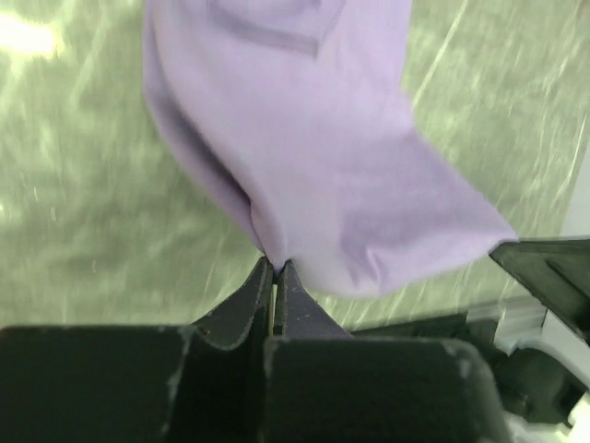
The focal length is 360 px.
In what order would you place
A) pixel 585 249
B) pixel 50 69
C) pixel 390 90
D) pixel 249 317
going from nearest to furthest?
pixel 249 317
pixel 50 69
pixel 585 249
pixel 390 90

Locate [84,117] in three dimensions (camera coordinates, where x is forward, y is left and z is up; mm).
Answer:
(227, 133, 67)

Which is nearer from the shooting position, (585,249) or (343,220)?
(585,249)

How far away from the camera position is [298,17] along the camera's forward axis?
0.271 m

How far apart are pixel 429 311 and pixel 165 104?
0.408 m

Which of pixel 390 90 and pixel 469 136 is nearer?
pixel 390 90

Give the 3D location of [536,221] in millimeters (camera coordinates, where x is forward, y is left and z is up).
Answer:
(573, -389, 3)

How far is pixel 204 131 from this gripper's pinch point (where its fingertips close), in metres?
0.137

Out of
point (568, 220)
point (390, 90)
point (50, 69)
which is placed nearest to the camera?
point (50, 69)

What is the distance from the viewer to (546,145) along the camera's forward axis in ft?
1.739

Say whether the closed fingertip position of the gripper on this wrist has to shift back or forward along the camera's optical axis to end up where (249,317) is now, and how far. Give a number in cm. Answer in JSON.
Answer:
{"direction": "back", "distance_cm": 6.3}

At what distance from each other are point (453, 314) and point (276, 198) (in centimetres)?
36.5

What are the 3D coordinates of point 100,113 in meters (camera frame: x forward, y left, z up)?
(0.231, 0.125, 0.071)

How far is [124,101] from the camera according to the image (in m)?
0.236

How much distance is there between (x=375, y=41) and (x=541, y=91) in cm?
32.0

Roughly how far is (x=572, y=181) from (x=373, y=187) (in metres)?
0.492

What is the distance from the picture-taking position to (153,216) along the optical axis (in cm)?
26.4

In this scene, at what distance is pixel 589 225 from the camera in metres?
0.613

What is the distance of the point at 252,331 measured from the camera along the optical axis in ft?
0.252

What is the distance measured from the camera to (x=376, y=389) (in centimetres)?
3.1

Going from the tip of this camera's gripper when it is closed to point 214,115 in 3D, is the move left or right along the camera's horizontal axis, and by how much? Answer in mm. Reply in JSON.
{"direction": "left", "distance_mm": 49}

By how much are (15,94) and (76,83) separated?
0.106ft

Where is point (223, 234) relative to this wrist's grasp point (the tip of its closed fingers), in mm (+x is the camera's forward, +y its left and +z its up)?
(147, 52, 9)

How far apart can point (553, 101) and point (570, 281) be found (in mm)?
390

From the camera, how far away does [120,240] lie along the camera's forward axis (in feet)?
0.841

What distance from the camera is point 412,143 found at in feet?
1.123

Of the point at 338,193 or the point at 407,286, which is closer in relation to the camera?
the point at 338,193
